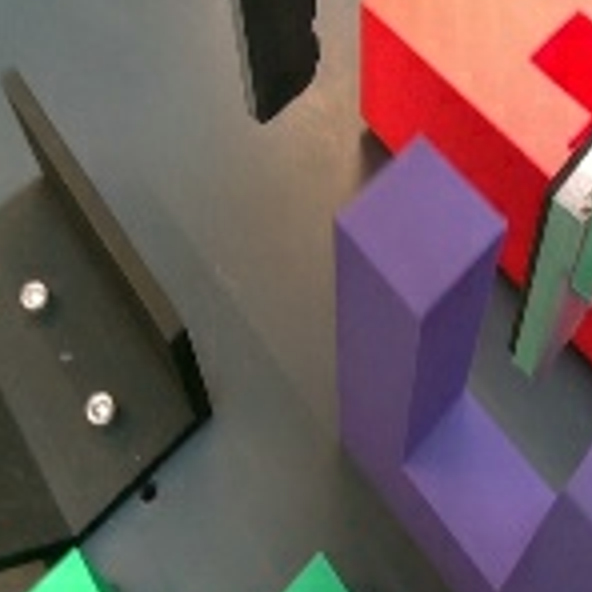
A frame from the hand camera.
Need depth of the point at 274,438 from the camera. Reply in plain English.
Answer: The distance between the camera and the point at 274,438 comes out to 23.5 centimetres.
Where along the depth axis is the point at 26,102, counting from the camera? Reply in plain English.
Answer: As far as I can tell, the point at 26,102 is 24.8 centimetres from the camera.
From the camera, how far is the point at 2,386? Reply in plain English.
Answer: The estimated depth of the point at 2,386 from the camera is 24.6 centimetres.
